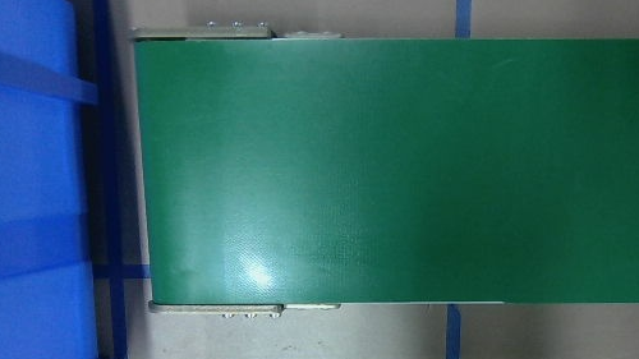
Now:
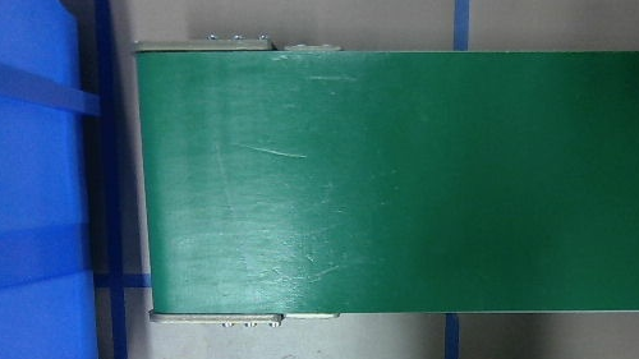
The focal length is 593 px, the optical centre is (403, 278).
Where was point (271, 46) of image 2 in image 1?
[271, 33]
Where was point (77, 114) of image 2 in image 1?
[75, 103]
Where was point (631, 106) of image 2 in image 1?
[636, 94]
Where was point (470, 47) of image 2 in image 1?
[473, 35]
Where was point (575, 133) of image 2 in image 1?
[579, 122]
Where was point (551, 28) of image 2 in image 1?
[554, 16]
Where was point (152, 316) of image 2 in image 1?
[152, 306]
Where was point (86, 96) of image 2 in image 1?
[84, 85]
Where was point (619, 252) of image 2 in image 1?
[622, 242]
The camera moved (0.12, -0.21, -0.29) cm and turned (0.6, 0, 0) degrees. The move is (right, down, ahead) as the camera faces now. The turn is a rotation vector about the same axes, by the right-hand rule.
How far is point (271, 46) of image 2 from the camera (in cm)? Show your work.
Same point in image 1: (271, 33)
Lens distortion: small
Without the rotation = (271, 33) rotated by (-0.6, 0, 0) degrees = (272, 40)
Shift in y = 40 − 46 = -6 px, too small to triangulate
Estimated depth ≈ 33.4 cm
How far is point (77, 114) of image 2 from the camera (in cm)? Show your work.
Same point in image 1: (75, 103)
Lens distortion: small
Without the rotation = (75, 103) rotated by (-0.6, 0, 0) degrees = (76, 110)
Shift in y = 110 − 114 = -4 px, too small to triangulate
Estimated depth ≈ 38.9 cm
